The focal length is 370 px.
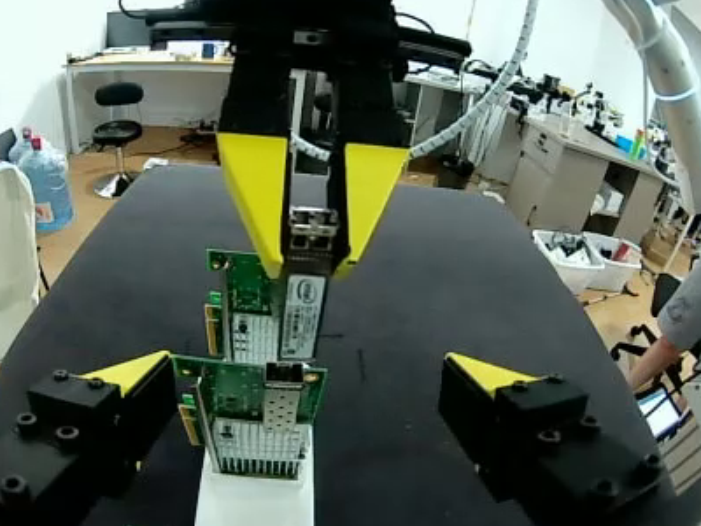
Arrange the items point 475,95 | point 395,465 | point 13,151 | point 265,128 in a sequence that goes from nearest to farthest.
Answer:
1. point 265,128
2. point 395,465
3. point 13,151
4. point 475,95

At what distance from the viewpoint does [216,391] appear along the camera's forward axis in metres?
0.151

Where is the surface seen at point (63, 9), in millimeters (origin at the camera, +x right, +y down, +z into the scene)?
(-1971, -1744, 1518)

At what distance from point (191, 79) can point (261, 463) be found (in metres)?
3.078

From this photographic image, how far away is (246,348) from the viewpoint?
24.0cm

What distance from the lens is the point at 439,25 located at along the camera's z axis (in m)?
2.464

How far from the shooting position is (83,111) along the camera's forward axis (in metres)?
2.129

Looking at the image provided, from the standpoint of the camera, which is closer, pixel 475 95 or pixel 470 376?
pixel 470 376

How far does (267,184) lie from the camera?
12.8 centimetres

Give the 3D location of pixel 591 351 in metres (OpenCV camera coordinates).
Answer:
(0.311, 0.120, 0.391)

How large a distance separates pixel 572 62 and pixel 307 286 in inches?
140.34

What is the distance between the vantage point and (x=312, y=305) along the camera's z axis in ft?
0.444

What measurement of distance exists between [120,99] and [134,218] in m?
1.870

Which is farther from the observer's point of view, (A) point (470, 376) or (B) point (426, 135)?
(B) point (426, 135)

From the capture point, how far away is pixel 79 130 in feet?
7.096

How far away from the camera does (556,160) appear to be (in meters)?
1.650

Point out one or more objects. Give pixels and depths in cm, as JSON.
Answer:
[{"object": "small silver metal optical module", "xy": [307, 239], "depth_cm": 12.6}]

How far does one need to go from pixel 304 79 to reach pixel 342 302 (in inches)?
81.35
